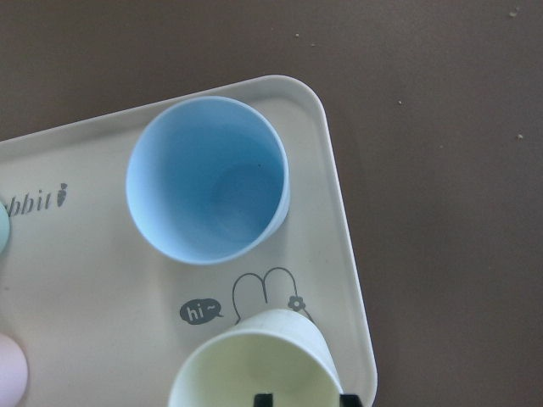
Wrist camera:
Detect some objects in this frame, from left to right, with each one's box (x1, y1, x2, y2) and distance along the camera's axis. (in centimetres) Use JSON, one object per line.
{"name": "white tray", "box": [0, 75, 377, 407], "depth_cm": 26.7}
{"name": "blue plastic cup", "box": [126, 97, 289, 265], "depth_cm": 24.6}
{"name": "white plastic cup", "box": [169, 309, 342, 407], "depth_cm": 23.8}

